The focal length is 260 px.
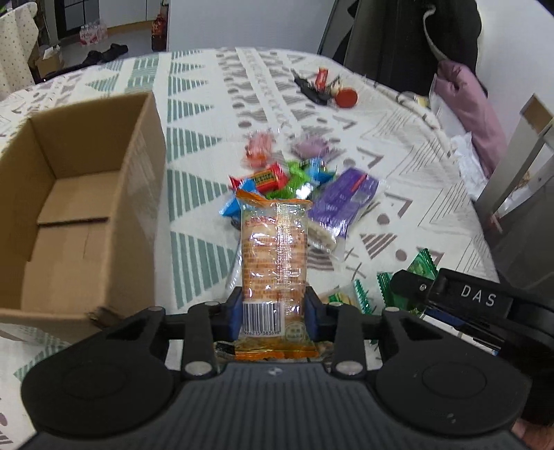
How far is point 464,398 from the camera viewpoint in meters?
0.038

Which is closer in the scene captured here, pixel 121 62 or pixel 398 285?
pixel 398 285

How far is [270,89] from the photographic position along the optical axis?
0.387 m

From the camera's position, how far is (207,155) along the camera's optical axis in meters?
0.282

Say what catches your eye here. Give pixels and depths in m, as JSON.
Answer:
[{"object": "patterned cloth", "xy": [346, 104], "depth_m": 0.392}, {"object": "purple wafer pack", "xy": [342, 200], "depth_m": 0.244}, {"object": "orange cracker packet", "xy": [273, 256], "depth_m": 0.134}, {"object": "purple garment", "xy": [467, 104], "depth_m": 0.381}]

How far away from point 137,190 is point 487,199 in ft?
1.724

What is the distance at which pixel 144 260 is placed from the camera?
0.154m

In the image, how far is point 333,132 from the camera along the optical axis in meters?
0.348

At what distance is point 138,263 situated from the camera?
0.140 metres

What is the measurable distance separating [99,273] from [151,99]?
0.154 metres

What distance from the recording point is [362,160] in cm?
32.6

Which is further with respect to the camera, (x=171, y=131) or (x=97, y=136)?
(x=171, y=131)

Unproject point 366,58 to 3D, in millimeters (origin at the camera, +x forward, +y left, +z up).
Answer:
(518, -236, 441)

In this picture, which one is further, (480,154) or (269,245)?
(480,154)

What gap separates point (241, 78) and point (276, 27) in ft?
3.748

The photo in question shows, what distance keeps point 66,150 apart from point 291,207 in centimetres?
24.7

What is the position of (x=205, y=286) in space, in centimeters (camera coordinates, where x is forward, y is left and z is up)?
(20.1, 5.6, -4.4)

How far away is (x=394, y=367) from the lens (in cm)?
5.6
